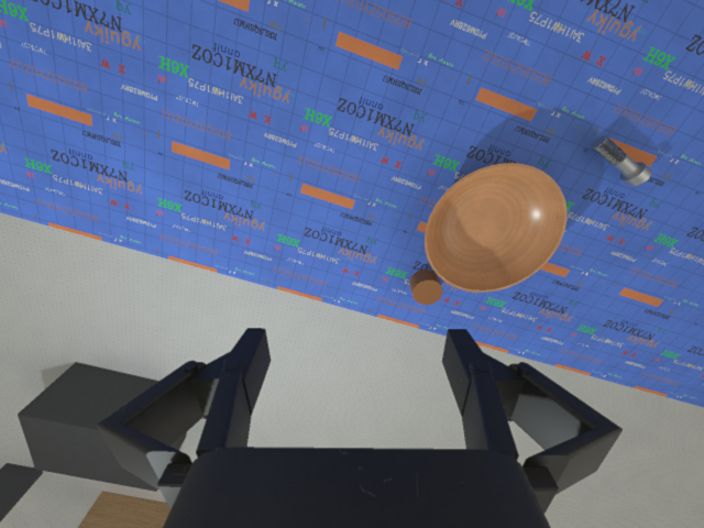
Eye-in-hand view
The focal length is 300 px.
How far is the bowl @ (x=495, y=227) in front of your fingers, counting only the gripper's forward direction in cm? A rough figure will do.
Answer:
28 centimetres.
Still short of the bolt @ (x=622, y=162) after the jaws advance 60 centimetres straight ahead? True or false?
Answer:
False.
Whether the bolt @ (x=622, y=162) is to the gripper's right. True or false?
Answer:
True.
